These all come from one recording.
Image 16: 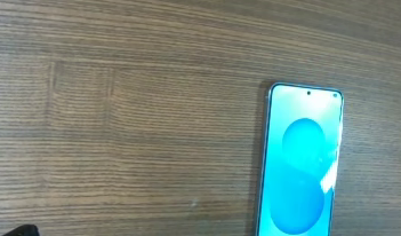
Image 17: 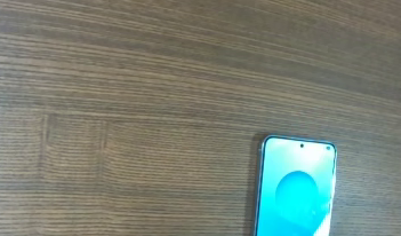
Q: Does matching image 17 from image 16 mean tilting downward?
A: no
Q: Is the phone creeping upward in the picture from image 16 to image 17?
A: no
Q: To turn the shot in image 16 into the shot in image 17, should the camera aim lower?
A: no
